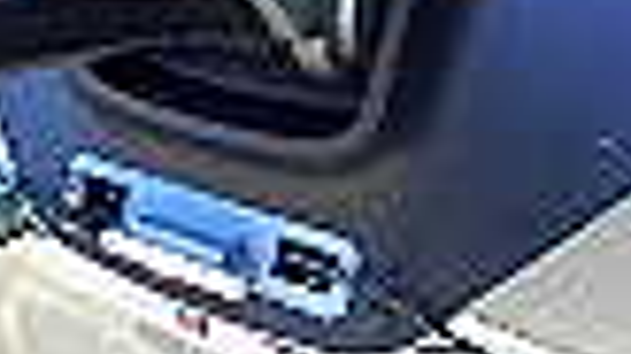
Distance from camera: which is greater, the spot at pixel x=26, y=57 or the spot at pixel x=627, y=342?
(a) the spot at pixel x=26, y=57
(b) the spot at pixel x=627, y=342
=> b
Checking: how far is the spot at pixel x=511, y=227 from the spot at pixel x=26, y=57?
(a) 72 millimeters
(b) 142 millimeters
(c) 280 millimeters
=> c
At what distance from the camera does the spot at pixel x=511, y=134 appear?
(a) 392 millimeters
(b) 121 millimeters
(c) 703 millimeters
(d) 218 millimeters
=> a
